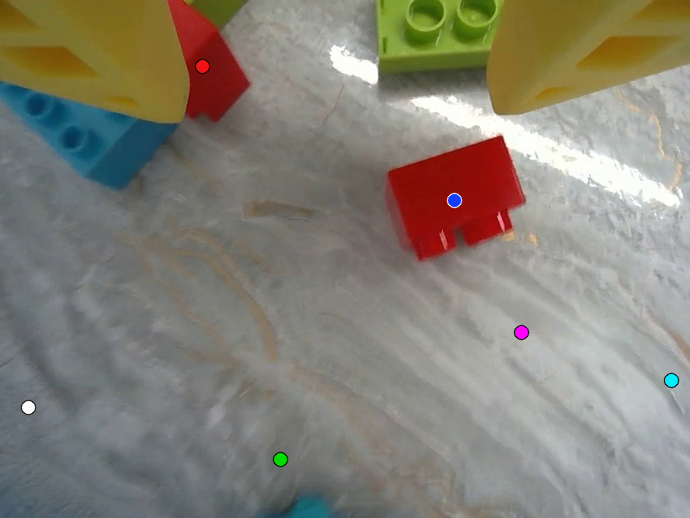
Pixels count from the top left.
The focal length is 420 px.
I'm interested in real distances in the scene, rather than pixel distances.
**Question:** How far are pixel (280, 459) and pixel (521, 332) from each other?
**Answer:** ~88 mm.

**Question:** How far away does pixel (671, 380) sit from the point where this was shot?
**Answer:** ~129 mm.

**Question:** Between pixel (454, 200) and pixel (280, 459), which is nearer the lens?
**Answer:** Pixel (454, 200).

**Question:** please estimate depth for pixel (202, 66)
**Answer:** ~123 mm.

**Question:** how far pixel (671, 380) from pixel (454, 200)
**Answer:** ~92 mm.

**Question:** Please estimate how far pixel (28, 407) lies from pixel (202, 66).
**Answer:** ~129 mm.

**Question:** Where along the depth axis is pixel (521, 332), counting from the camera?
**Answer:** ~134 mm.

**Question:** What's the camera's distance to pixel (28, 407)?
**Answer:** ~144 mm.

